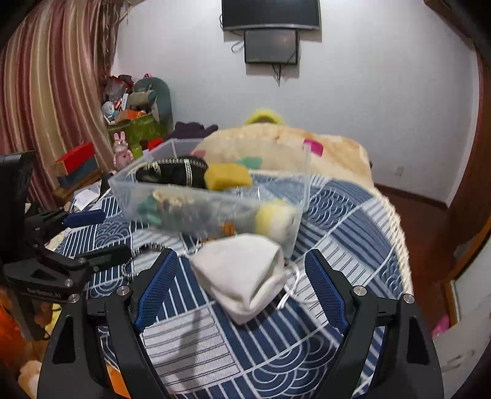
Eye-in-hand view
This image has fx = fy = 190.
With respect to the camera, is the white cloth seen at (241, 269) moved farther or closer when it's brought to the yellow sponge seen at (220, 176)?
farther
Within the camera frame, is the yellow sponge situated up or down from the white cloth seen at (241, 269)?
up
